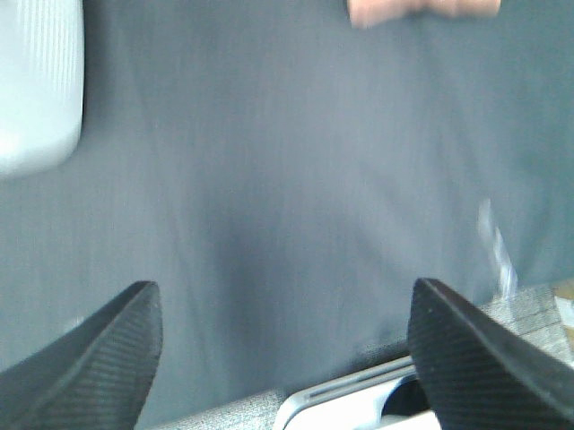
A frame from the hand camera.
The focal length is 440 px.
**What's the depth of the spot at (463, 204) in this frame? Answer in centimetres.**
43.9 centimetres.

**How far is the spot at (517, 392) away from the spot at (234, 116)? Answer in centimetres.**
38.5 centimetres.

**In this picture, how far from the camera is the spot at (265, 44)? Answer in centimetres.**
44.9 centimetres.

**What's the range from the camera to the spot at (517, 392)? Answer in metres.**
0.072 metres.

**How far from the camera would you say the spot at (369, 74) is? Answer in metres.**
0.456 metres.

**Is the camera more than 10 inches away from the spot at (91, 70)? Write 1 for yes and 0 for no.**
1

